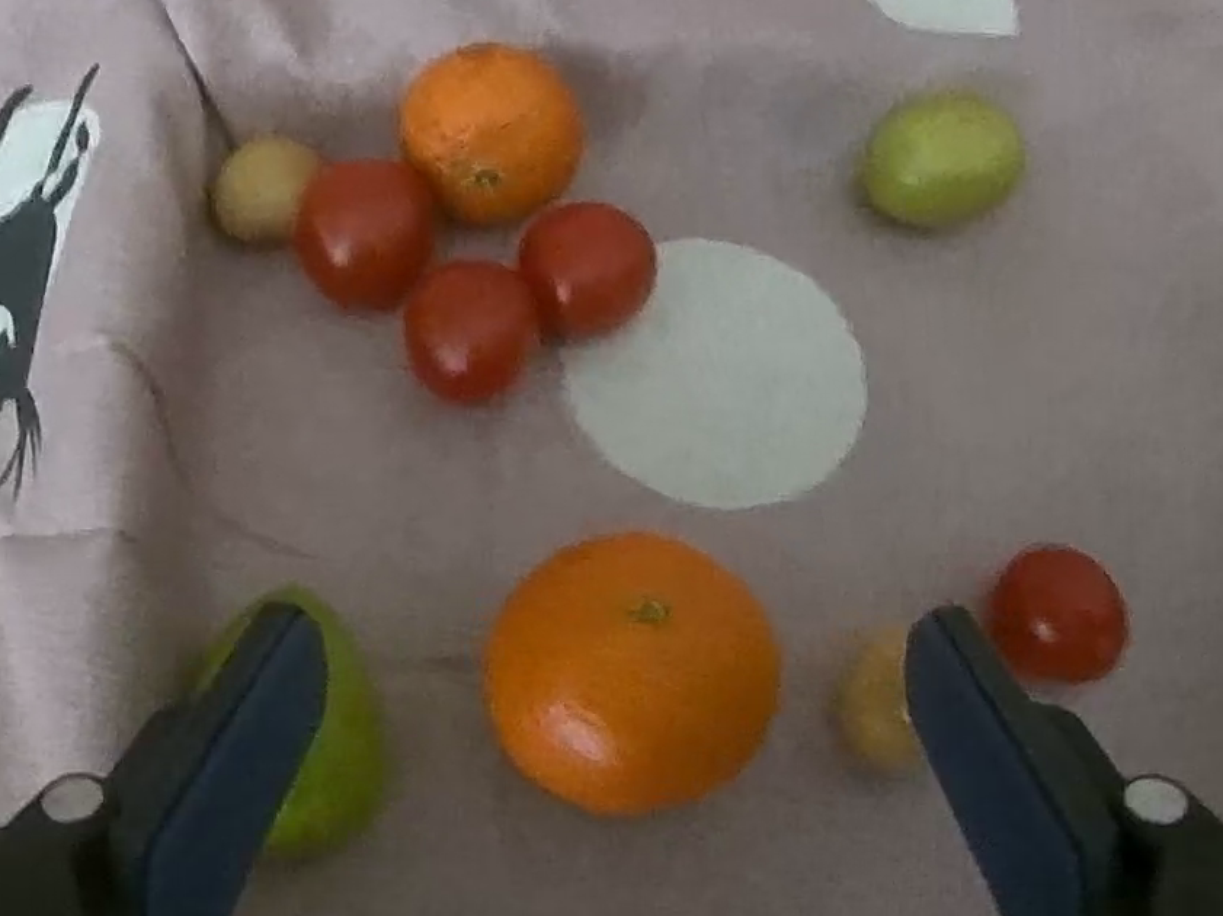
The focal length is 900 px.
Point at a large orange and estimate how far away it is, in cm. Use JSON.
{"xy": [631, 672], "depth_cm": 11.7}
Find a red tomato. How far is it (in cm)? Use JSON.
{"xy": [1057, 614], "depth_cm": 14.9}
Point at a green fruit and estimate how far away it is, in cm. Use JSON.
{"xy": [944, 159], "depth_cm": 20.5}
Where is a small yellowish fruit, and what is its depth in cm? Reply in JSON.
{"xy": [868, 701], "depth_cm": 13.9}
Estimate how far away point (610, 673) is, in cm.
11.6
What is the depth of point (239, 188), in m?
0.178
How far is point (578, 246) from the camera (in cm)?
17.9
